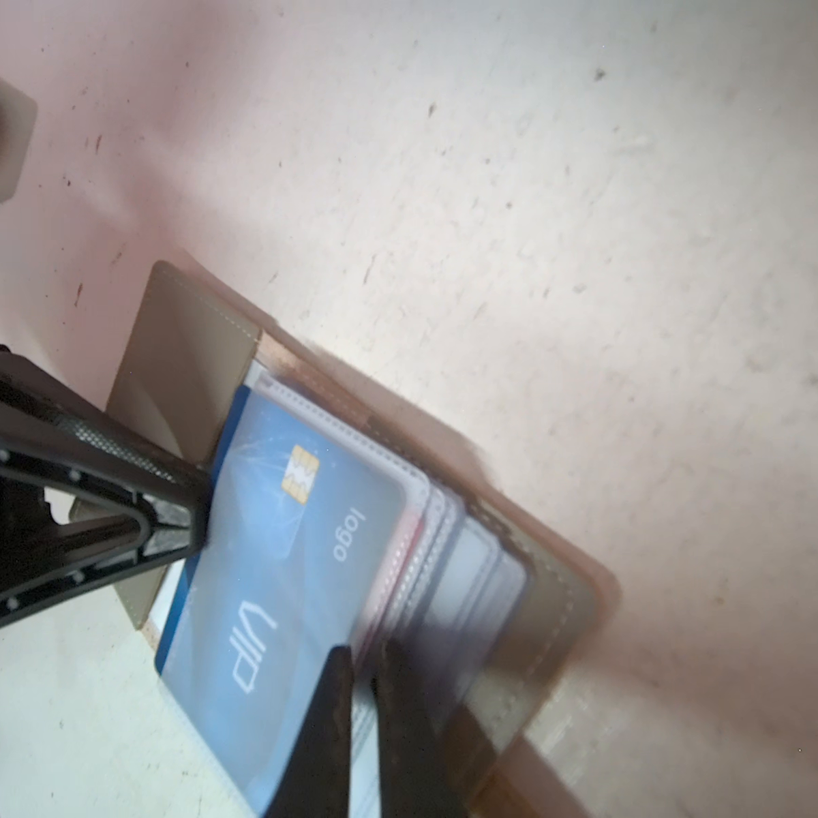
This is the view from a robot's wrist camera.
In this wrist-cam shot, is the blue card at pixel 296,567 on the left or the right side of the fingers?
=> Hmm, left.
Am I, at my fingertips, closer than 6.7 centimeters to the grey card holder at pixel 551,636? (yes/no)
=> yes
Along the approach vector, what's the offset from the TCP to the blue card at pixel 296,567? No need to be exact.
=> Roughly 2 centimeters.
